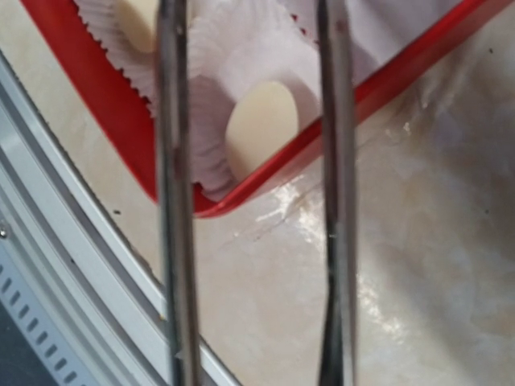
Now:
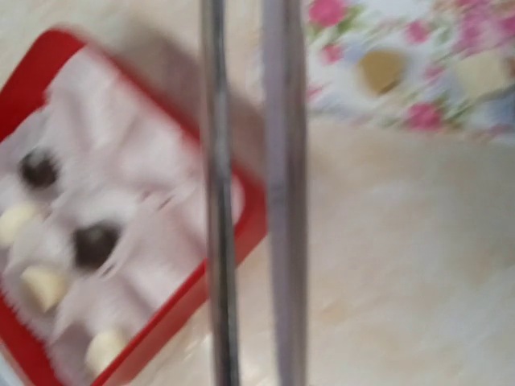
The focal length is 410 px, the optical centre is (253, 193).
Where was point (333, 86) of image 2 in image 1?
out of view
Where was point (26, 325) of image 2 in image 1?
[121, 70]
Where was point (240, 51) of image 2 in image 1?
out of view
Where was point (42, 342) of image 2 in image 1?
[148, 99]
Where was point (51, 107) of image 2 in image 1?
out of view
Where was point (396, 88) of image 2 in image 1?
out of view
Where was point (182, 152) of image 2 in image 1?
out of view
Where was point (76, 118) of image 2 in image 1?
out of view
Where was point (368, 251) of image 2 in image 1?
out of view
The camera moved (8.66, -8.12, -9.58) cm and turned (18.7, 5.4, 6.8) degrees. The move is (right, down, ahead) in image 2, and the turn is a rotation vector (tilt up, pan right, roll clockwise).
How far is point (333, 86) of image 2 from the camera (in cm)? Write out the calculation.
Same point in image 1: out of view, so can't triangulate
Estimated depth ≈ 23.6 cm
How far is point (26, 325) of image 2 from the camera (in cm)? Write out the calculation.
Same point in image 1: (121, 70)
Lens distortion: too large to triangulate
Estimated depth ≈ 25.3 cm
